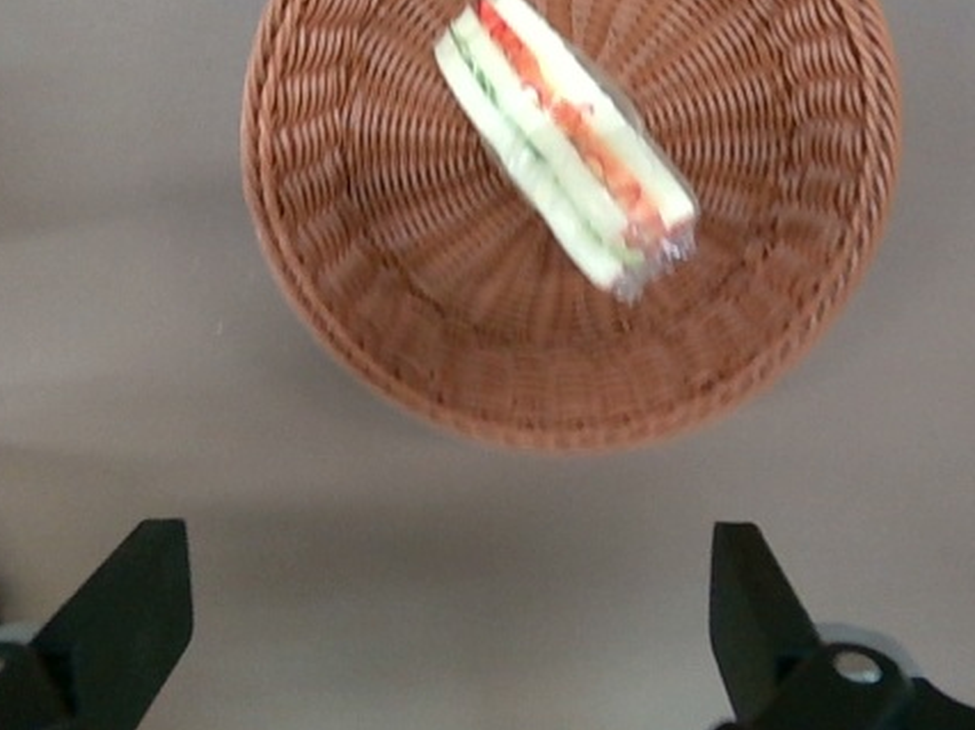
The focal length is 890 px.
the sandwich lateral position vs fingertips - right by 0.03 metres
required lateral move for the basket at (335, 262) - left
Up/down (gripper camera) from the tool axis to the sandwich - up
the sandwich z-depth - 0.35 metres
